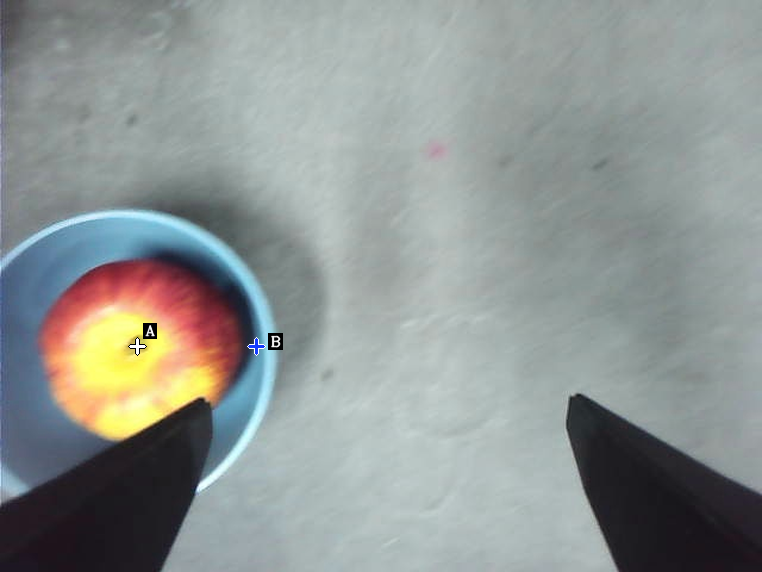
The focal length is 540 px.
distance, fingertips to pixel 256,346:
12.9cm
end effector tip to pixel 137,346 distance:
12.5cm
